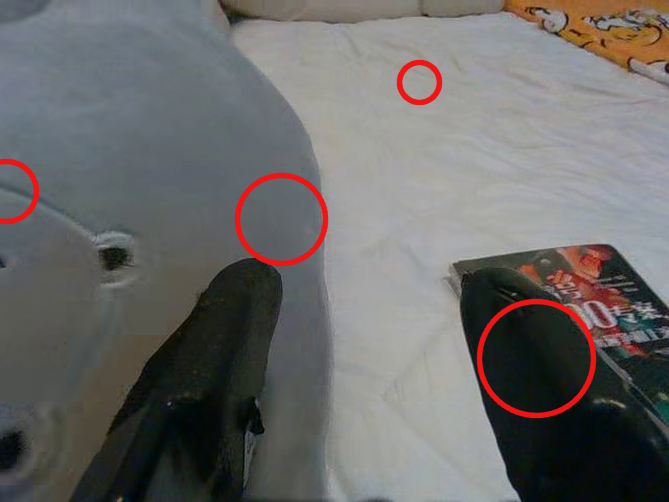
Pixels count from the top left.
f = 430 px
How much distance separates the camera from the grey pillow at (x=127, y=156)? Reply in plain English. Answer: Estimated at 12.7 cm.
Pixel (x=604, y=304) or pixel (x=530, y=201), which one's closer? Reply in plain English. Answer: Should be pixel (x=604, y=304).
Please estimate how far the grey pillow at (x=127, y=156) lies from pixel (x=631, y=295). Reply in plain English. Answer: approx 35.5 cm
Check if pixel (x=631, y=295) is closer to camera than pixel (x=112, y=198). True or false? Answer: False
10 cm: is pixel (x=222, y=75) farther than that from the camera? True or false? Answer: True
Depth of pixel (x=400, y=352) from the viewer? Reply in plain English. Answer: 28.0 cm from the camera.
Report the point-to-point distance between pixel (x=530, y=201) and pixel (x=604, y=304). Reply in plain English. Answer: ~14.7 cm
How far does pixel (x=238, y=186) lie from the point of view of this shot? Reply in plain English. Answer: I'd estimate 16.1 cm.
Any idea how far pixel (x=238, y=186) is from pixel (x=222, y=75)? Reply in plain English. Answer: Straight line: 8.1 cm.
